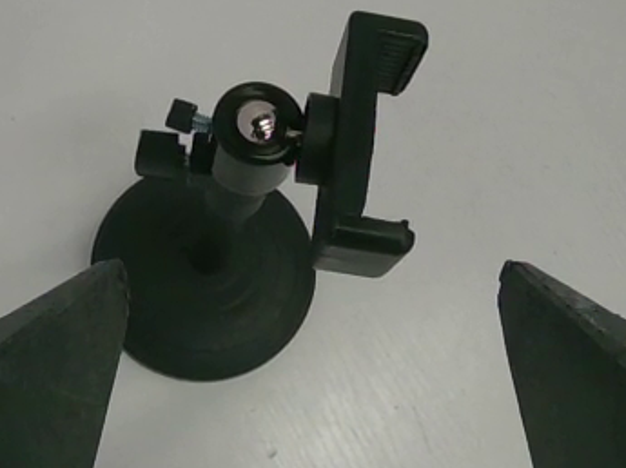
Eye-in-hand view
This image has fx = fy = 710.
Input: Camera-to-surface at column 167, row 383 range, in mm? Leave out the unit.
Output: 346
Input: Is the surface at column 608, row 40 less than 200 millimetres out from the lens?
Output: no
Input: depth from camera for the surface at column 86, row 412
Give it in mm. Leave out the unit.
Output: 126
